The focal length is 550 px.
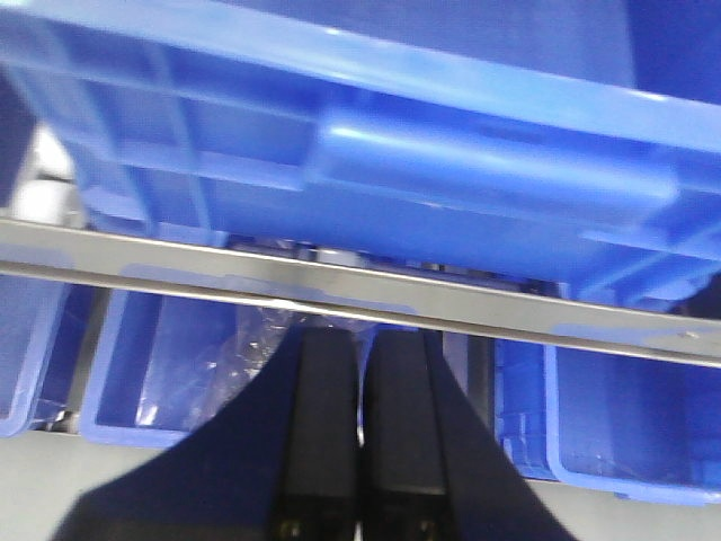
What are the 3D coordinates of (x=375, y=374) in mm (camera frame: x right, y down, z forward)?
(5, 23, 99)

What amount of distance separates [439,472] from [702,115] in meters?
0.144

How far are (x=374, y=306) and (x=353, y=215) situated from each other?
8.7 cm

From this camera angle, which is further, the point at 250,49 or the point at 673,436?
the point at 673,436

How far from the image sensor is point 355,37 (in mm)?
155

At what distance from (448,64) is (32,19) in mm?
110

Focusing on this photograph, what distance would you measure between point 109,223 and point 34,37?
0.411ft

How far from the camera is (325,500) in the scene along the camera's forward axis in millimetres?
72

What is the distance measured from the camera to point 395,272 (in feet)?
1.017

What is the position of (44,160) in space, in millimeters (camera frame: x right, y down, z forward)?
(-171, -48, 317)

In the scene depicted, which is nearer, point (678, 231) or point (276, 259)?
point (678, 231)

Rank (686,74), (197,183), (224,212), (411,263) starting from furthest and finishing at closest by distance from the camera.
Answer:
1. (686,74)
2. (411,263)
3. (224,212)
4. (197,183)

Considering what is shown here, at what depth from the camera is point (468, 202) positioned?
0.192 m

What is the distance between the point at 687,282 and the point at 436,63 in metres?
0.202

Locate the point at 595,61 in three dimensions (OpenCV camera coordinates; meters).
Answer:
(0.178, -0.132, 0.404)

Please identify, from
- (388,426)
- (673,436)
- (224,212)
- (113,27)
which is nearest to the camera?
(388,426)

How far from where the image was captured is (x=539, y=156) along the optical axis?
17.4 centimetres

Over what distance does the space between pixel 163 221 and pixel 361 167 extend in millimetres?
139

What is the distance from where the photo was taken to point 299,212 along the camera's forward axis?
254 mm

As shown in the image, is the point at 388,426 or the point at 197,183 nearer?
the point at 388,426

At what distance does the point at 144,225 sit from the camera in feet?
0.897

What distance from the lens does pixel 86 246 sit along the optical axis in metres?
0.279

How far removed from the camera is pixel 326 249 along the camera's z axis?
0.970ft
